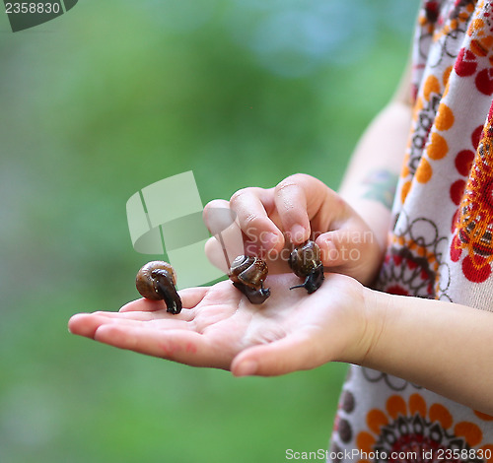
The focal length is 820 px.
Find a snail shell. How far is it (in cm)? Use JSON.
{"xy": [159, 284], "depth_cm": 33.4}
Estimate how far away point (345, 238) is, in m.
0.356
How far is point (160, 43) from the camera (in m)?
0.459
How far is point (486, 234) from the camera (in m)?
0.319
